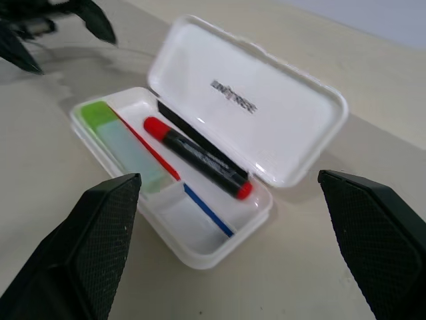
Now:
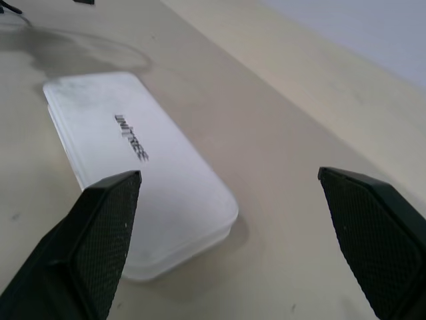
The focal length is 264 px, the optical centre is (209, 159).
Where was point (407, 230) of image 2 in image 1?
on the gripper
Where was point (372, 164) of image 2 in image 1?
[369, 129]
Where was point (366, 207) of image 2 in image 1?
on the gripper
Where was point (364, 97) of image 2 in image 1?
[344, 63]
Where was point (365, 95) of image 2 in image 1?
[344, 60]
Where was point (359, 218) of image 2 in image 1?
on the gripper
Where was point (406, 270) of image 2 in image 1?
on the gripper
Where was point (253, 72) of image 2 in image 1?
hidden
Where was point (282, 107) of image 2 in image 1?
hidden
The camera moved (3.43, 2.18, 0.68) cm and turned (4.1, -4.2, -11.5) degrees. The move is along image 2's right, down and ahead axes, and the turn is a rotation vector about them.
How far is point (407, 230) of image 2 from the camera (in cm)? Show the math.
In image 1: it moves with the camera, so can't triangulate
Depth by eye: about 6.1 cm
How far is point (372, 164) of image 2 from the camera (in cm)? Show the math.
In image 1: (369, 129)
Lens distortion: small
With the camera's turn undone = (369, 129) rotated by (-4.1, 4.2, 11.5) degrees = (397, 183)
Disparity in x = 397 - 372 = 25 px
Pixels from centre = 397 - 209 = 188 px
Depth = (focal length * move right - pixels from centre * move ahead) / disparity = (264 * 3.43 - 188 * 0.68) / 25 = (905.52 - 127.84) / 25 = 777.68 / 25 = 31.1 cm
